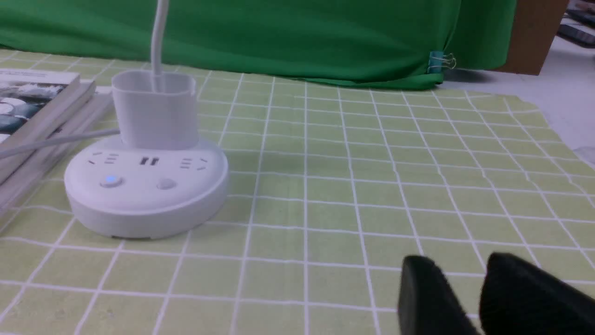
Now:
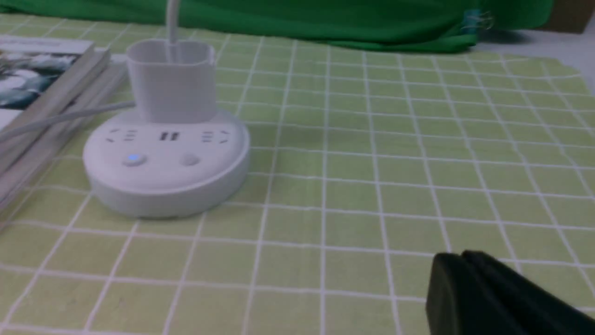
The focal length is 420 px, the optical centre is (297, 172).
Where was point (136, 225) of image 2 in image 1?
[123, 242]
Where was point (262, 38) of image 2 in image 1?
[242, 74]
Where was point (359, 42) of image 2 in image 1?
[335, 79]
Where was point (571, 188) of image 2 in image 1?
[536, 209]
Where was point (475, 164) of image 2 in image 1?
[446, 188]
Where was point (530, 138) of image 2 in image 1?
[496, 165]
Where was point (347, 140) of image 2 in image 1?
[326, 166]
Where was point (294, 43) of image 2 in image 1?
[273, 79]
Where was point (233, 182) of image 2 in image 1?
[218, 201]
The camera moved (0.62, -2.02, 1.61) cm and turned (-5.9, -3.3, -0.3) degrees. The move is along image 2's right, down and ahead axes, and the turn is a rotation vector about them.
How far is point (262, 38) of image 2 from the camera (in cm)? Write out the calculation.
In image 1: (242, 74)
Lens distortion: small
Corrected for the turn = (242, 74) rotated by (5.9, 3.3, 0.3) degrees = (266, 28)
Disparity in y = 28 - 38 = -10 px
Pixels from centre = 28 - 172 = -144 px
Depth = (focal length * move down - pixels from centre * move ahead) / disparity = (420 * (-2.02) - (-144) * 1.61) / (-10) = (-848.4 - (-231.84)) / (-10) = -616.56 / (-10) = 61.7 cm
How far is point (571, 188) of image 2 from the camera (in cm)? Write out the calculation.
In image 1: (536, 209)
Lens distortion: small
Corrected for the turn = (536, 209) rotated by (5.9, 3.3, 0.3) degrees = (568, 168)
Disparity in y = 168 - 188 = -20 px
Pixels from centre = 168 - 172 = -4 px
Depth = (focal length * move down - pixels from centre * move ahead) / disparity = (420 * (-2.02) - (-4) * 1.61) / (-20) = (-848.4 - (-6.44)) / (-20) = -841.96 / (-20) = 42.1 cm
